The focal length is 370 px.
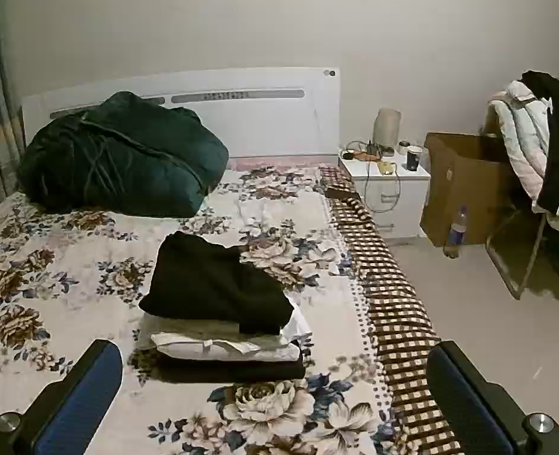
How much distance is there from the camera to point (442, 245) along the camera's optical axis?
2.123m

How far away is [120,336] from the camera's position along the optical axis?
100.7cm

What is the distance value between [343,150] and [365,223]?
81.1 cm

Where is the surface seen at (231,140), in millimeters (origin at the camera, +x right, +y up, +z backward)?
(-277, 501, -2066)

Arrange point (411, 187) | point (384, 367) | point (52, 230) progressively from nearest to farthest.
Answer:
point (384, 367), point (52, 230), point (411, 187)

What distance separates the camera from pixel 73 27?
1630 millimetres

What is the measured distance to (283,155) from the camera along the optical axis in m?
2.150

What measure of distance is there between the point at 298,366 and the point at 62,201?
147.5 centimetres

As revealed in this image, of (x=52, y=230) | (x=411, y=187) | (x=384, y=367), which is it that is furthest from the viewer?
(x=411, y=187)

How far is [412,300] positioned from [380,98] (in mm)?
1383

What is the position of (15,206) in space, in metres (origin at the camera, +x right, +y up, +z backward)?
(-1.495, 0.130, -1.679)

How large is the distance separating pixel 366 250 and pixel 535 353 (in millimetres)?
1094

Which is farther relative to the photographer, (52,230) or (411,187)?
(411,187)

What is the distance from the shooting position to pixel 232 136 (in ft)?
6.739

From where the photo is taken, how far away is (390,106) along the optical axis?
6.871ft

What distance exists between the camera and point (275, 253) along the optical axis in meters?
1.365

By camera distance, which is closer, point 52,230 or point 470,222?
point 52,230

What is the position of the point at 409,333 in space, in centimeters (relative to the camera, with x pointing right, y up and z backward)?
(39.9, -32.2, -103.5)

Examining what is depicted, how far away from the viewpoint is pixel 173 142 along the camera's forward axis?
1.695 metres

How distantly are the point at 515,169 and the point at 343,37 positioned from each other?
119.7 centimetres

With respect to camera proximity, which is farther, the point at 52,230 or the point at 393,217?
the point at 393,217

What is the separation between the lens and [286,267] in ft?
4.259

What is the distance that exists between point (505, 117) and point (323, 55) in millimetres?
1092
